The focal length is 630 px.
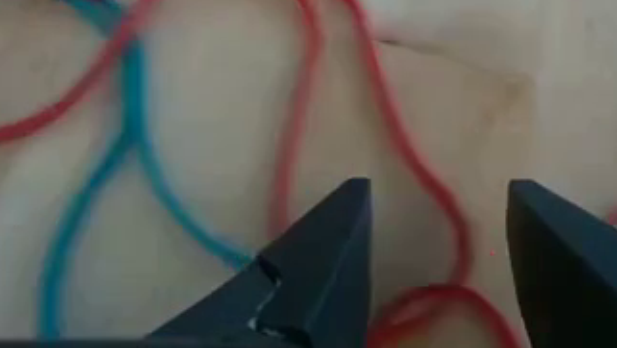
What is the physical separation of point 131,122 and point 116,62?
0.013 m

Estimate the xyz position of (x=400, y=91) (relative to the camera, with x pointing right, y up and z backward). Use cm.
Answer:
(1.8, 1.6, -12.1)

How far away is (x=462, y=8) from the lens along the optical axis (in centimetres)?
12.7

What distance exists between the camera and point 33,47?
12.4 cm

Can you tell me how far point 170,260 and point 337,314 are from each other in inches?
1.94

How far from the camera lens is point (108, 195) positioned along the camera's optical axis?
0.115 metres

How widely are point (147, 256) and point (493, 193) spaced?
0.203 feet

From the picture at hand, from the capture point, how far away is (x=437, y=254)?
0.365ft

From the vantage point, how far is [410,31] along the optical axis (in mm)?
125

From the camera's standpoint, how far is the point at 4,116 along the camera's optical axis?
120 millimetres

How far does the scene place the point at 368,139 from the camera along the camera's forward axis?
0.118m

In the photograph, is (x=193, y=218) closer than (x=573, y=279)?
No

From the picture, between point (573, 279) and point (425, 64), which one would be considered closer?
point (573, 279)

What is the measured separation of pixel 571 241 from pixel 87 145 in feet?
0.277

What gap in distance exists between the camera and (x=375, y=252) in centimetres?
11.2

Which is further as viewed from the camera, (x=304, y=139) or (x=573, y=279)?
(x=304, y=139)

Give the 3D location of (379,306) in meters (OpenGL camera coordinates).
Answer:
(0.012, -0.022, -0.109)

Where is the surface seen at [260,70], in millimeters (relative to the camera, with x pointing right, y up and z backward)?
(-9, 20, -123)

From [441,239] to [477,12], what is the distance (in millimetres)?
49

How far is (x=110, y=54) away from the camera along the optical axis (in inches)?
4.86
